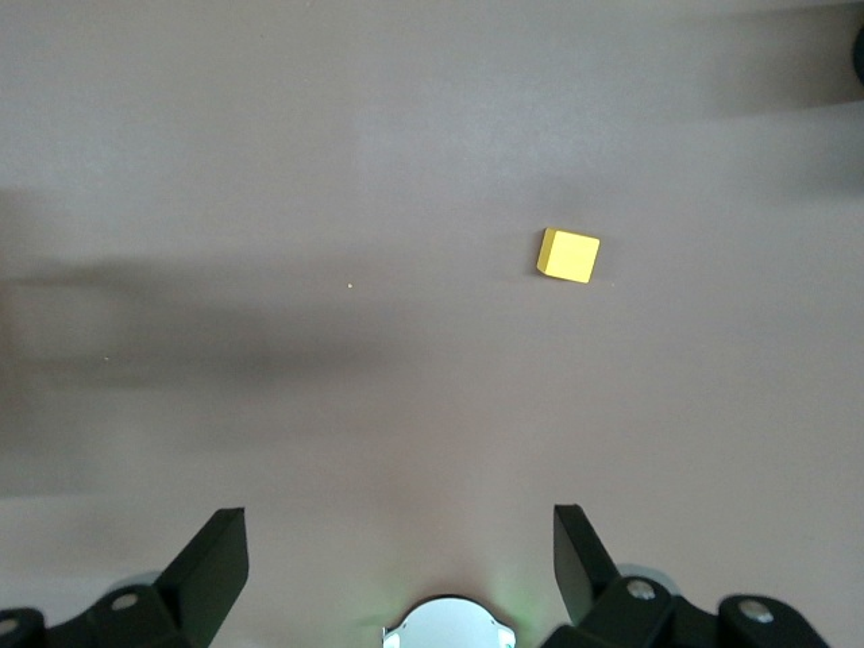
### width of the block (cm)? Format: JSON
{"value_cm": 6.3}

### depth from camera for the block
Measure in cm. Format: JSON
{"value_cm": 57.1}

